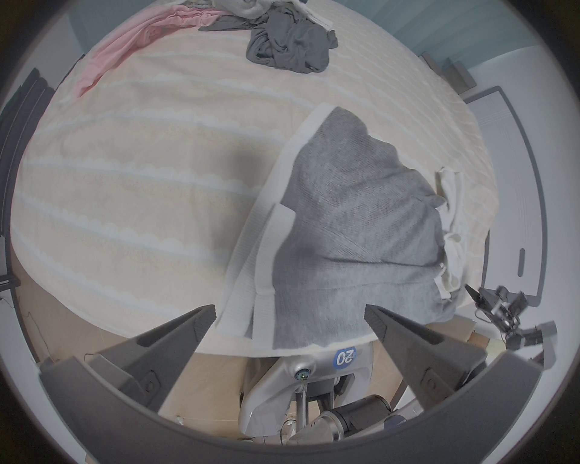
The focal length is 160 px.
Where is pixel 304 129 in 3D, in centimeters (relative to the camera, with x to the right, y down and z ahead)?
(2.0, -13.5, 18.3)

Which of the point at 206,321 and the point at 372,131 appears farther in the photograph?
the point at 372,131

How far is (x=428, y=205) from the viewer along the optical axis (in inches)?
10.09

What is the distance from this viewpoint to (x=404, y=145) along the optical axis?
0.828 feet

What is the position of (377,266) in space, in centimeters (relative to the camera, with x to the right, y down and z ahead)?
(13.0, 5.0, 20.8)

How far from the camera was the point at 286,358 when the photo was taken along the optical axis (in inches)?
15.27

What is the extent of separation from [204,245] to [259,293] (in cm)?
8.3

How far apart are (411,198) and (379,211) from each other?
0.316ft

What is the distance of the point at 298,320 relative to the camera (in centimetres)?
19.1

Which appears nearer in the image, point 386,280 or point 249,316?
point 249,316

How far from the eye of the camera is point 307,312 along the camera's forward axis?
19.3cm

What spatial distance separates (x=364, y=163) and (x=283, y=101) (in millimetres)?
147

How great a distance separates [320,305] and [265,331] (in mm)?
80

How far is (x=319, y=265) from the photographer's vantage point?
18.5 centimetres

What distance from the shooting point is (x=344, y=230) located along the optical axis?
0.197 m

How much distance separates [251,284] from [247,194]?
10.2cm

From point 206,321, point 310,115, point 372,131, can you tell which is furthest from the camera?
point 372,131

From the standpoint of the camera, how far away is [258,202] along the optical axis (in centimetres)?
17.2

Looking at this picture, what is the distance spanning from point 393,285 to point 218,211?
0.974 feet

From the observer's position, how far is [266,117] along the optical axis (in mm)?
175

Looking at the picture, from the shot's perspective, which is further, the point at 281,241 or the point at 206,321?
the point at 281,241

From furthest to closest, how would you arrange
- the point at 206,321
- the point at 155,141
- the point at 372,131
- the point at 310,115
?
1. the point at 372,131
2. the point at 310,115
3. the point at 155,141
4. the point at 206,321

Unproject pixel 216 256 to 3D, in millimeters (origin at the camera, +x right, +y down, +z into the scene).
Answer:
(-78, 27, 159)
